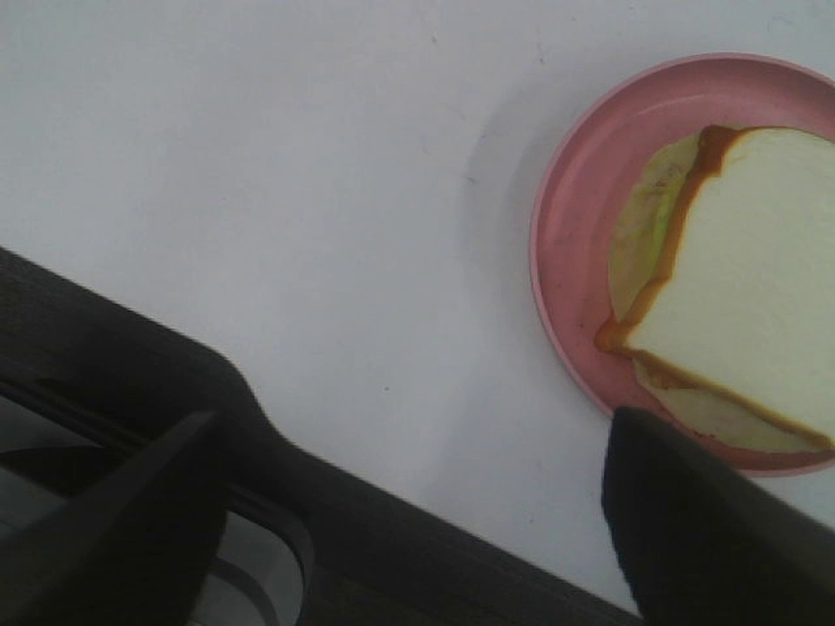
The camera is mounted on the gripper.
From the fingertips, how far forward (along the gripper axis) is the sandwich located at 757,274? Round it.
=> 7in
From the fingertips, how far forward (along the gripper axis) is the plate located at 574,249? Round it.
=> 9in
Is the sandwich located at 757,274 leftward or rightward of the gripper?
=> right
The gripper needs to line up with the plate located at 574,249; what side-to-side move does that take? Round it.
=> right by 3in
